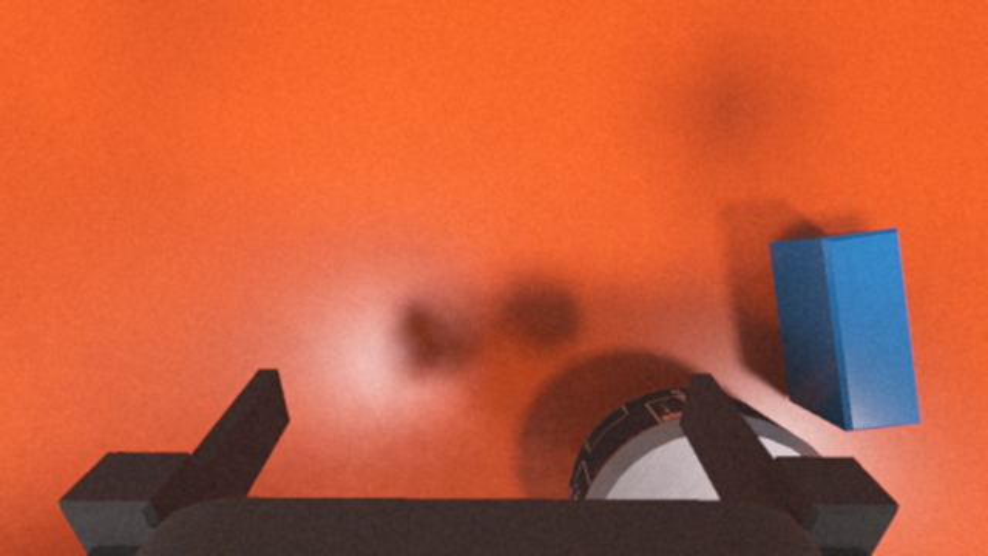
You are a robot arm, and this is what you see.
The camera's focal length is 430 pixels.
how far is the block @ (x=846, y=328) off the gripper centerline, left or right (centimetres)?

10.5 centimetres right.

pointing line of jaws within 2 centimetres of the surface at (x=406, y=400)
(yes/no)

No.

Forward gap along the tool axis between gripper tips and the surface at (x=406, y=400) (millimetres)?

About 41 millimetres.

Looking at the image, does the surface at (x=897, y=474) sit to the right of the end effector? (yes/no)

Yes.

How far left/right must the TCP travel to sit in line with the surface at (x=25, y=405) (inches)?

7.7 inches left.

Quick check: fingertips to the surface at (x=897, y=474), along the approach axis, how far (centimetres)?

About 1.8 centimetres.

